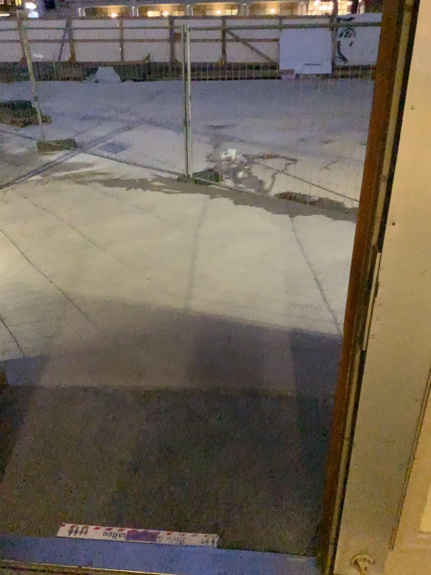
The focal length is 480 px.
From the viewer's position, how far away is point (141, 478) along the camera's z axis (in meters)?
1.79

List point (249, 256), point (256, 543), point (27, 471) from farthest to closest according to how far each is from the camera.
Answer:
point (249, 256)
point (27, 471)
point (256, 543)

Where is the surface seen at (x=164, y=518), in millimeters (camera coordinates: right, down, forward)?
(-173, 812, 1626)

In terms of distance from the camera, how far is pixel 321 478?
1.76 meters

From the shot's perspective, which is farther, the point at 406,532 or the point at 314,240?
the point at 314,240

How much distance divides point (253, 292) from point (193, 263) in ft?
2.39

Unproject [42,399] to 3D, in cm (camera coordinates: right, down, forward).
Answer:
(-80, 55, 221)

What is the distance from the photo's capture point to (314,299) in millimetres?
3164

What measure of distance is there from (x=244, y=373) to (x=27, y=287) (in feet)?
6.20

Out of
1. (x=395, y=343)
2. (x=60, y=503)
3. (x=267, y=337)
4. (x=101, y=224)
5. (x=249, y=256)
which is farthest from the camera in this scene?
(x=101, y=224)

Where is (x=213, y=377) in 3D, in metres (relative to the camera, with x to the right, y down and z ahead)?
(-0.01, 0.48, 2.37)

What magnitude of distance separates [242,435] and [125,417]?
0.52 m

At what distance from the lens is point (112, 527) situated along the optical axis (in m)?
1.60

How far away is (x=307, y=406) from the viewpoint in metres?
2.15

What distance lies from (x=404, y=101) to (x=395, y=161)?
0.10 m

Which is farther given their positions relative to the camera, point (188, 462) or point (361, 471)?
point (188, 462)

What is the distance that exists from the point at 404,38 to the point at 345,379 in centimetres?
70

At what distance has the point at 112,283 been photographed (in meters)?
3.49

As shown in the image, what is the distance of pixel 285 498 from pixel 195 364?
93 centimetres

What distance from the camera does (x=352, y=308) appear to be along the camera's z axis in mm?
1070

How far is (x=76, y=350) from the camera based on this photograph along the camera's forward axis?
103 inches

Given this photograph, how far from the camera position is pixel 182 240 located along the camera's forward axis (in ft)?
14.3

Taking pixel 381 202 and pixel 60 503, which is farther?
pixel 60 503
